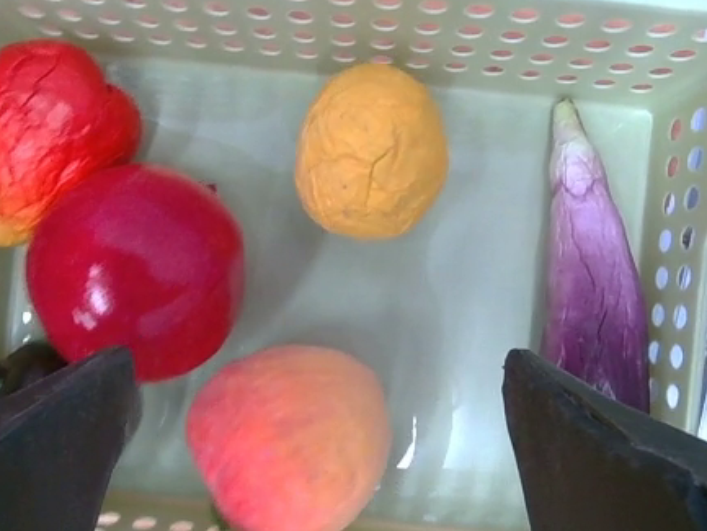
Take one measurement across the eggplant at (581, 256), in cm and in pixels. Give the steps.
Actual size ≈ 3.1 cm
Edge pixels: (547, 256), (632, 256)
Apparent size = 632 − 547 = 85 px
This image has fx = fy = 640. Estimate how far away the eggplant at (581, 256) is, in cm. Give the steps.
Depth = focal length × actual size / apparent size = 640 × 3.1 / 85 = 23.3 cm
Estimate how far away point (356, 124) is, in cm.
21.7
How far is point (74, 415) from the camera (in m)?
0.118
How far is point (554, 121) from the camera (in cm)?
26.3
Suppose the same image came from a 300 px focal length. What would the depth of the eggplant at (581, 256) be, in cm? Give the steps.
Depth = focal length × actual size / apparent size = 300 × 3.1 / 85 = 10.9 cm
